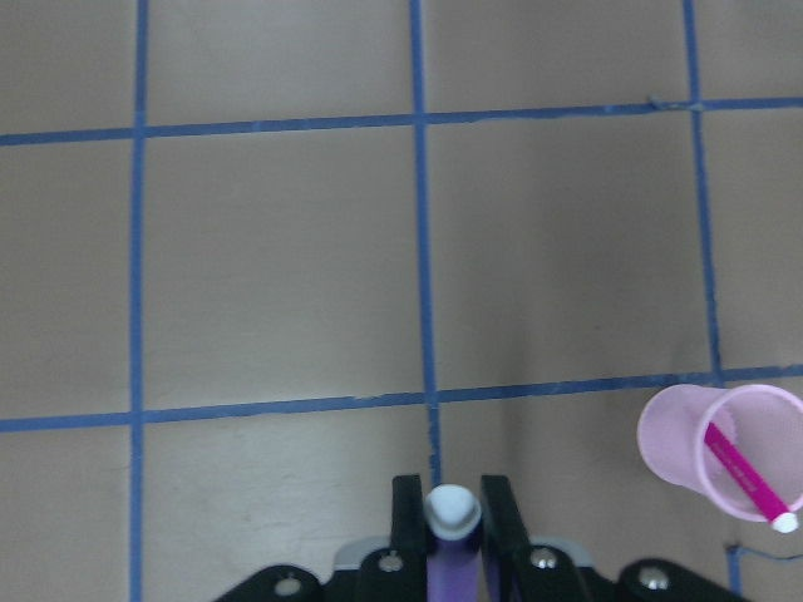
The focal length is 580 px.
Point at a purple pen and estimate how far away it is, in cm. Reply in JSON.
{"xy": [453, 513], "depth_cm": 13.5}
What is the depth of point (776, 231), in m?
0.505
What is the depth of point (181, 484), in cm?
46.8
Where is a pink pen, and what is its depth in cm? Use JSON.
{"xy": [745, 475], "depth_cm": 39.6}
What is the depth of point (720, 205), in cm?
50.6
